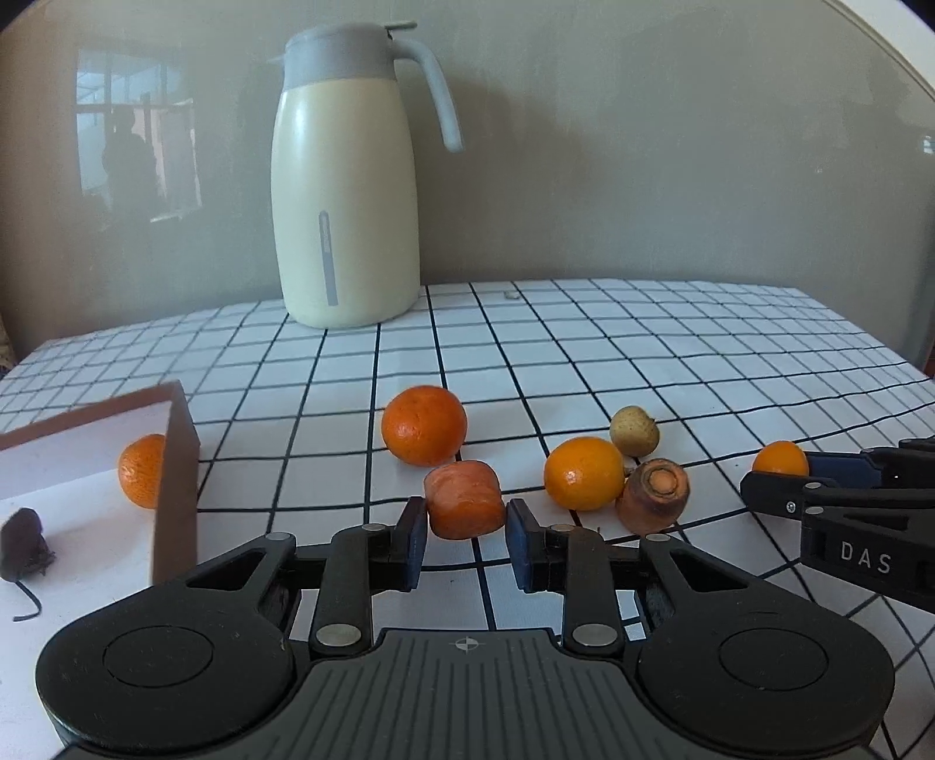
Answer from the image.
### How wide is the small round orange tangerine near (582, 473) from the gripper's point of view? Reply in plain English.
I'd estimate 3.6cm.

### Who's farther from the camera here, the small round orange tangerine near (582, 473) or the black grid near (735, 368)? Reply in plain English.
My answer is the black grid.

### Need the closer of the cream thermos jug near (345, 214) and the small brown round fruit near (654, 497) to the camera. Reply in plain English.
It looks like the small brown round fruit is nearer.

